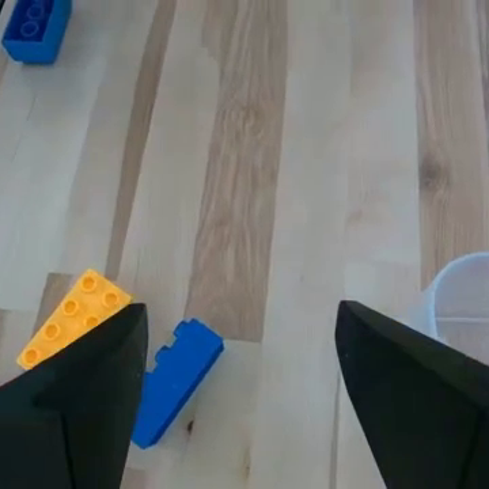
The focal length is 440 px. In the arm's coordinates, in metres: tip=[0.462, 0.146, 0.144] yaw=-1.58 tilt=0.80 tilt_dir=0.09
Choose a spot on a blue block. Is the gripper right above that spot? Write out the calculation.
Blue block: at (175, 381)
Spot straight below the gripper: (248, 391)
Offset right in the image ~ -0.035 m
Offset up in the image ~ 0.002 m
Image right, in the arm's axes = (cos(yaw), sin(yaw)) = (cos(-1.58), sin(-1.58)) = (-0.009, -1.000)
Image up, in the arm's axes = (-sin(yaw), cos(yaw)) = (1.000, -0.009)
Move = offset right * image right + offset up * image up = -0.035 * (-0.009, -1.000) + 0.002 * (1.000, -0.009) = (0.002, 0.035) m
New position = tip + move = (0.462, 0.146) + (0.002, 0.035) = (0.464, 0.181) m
Length of the move = sqrt(0.002**2 + 0.035**2) = 0.035 m
Lined up (within 0.02 m)? 0.035 >= 0.02, so no
